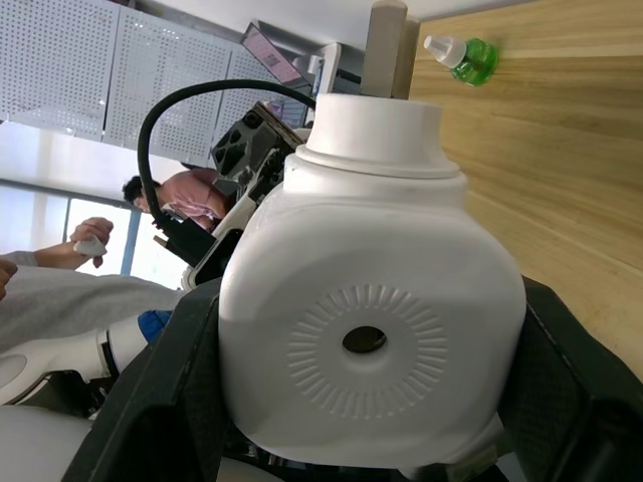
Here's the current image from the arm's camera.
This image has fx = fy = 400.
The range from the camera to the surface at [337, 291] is 6.8 centimetres.
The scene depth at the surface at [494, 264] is 6.7 centimetres.
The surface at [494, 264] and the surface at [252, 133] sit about 16.8 centimetres from each other.
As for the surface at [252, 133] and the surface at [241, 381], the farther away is the surface at [252, 133].
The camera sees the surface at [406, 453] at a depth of 8.1 centimetres.
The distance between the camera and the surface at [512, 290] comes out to 6.9 centimetres.
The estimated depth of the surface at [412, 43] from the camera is 7.3 centimetres.
